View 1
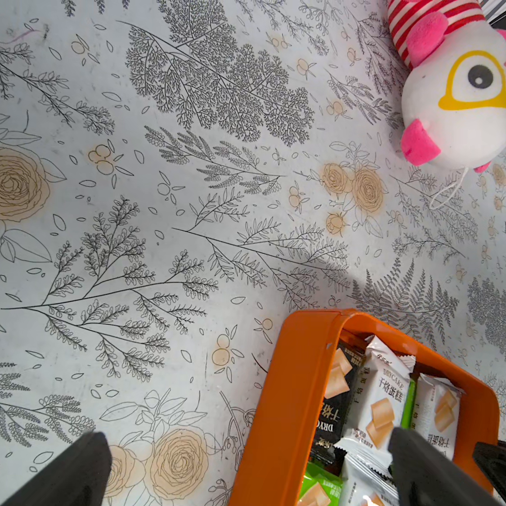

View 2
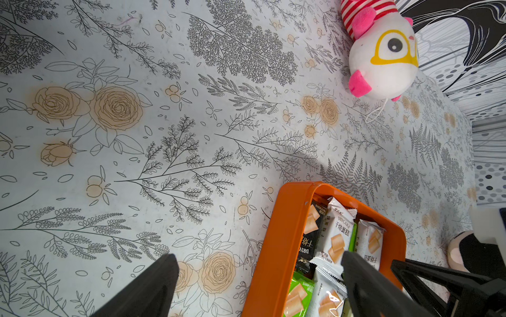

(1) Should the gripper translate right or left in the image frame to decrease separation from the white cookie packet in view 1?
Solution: Right.
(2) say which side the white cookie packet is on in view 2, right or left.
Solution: Right.
